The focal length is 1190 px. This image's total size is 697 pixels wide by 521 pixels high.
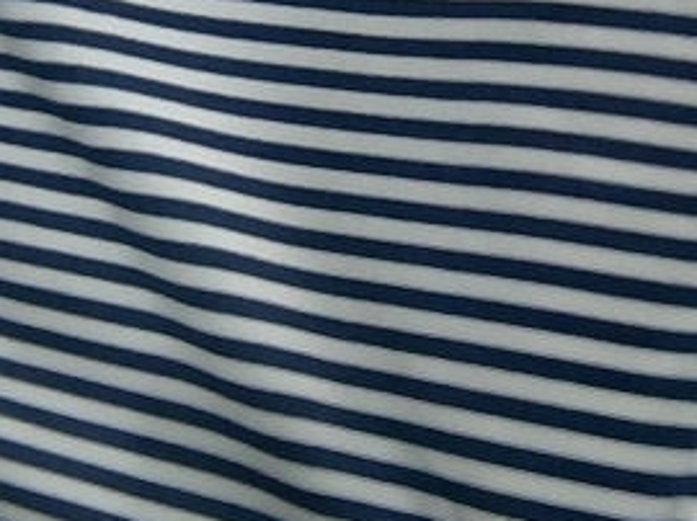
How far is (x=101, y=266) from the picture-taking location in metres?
0.207

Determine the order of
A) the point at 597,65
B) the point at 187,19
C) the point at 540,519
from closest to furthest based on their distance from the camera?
the point at 540,519
the point at 597,65
the point at 187,19

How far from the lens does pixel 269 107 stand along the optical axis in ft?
0.695

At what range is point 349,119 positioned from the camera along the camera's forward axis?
0.207 metres

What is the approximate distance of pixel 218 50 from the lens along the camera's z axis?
0.217 m

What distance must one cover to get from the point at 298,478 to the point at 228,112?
67 mm

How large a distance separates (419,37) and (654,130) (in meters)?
0.045

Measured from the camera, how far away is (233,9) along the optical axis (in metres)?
0.218

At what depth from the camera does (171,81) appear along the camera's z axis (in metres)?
0.215

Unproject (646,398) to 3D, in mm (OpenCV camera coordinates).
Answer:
(44, 21, 174)

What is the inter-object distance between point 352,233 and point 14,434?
0.205 ft

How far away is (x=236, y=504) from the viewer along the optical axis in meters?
0.186

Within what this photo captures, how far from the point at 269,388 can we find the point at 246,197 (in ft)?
0.114

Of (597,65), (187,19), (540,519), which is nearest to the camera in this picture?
(540,519)

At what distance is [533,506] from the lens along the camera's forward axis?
17.3 cm

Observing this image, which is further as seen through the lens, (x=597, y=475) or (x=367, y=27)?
(x=367, y=27)

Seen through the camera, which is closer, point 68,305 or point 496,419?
point 496,419

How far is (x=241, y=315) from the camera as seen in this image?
0.195 m

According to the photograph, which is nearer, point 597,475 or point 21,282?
point 597,475

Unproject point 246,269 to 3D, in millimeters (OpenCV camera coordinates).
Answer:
(-16, 1, 199)

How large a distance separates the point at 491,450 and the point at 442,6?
0.078 metres

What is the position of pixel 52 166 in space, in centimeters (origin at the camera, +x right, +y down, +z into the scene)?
(-5.1, -1.7, 21.4)
